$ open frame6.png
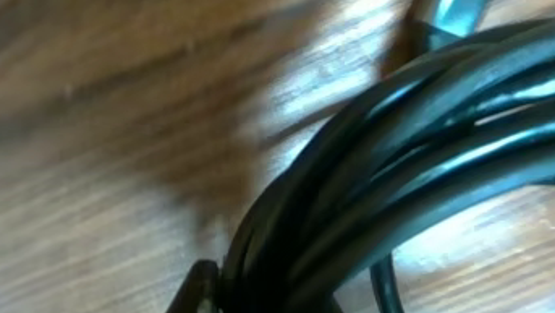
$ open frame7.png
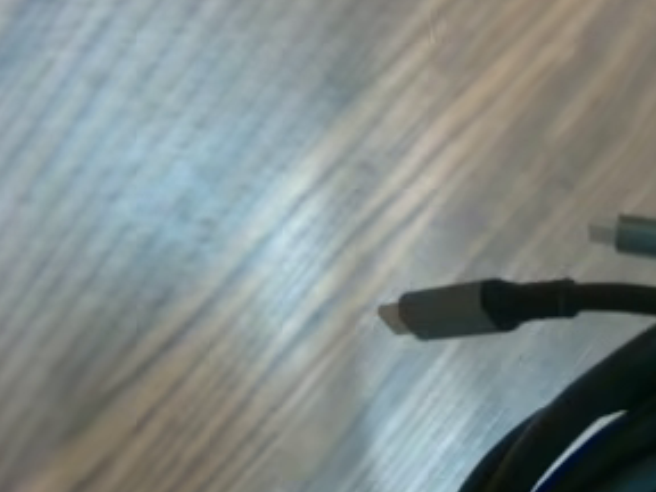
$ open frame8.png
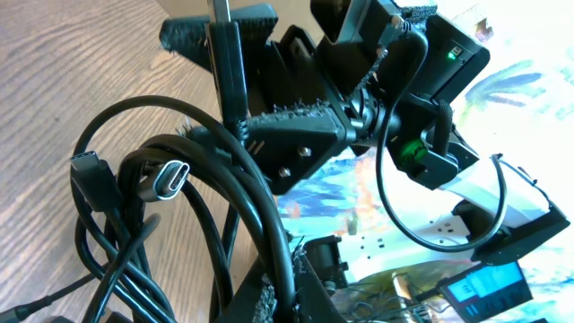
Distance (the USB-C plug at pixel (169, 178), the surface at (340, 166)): 101.8 cm
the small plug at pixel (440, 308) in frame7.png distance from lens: 26.8 cm
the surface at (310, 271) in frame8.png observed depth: 7.6 cm
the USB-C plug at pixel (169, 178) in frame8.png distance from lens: 9.6 cm
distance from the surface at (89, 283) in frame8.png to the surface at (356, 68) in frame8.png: 34.0 cm
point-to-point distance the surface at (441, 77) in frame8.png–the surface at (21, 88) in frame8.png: 45.6 cm
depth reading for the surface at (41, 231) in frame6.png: 10.9 cm
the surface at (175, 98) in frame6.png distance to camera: 9.8 cm
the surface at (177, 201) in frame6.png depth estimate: 10.9 cm
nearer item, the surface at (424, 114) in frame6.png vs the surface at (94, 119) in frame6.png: the surface at (424, 114) in frame6.png
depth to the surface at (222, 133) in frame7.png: 25.9 cm
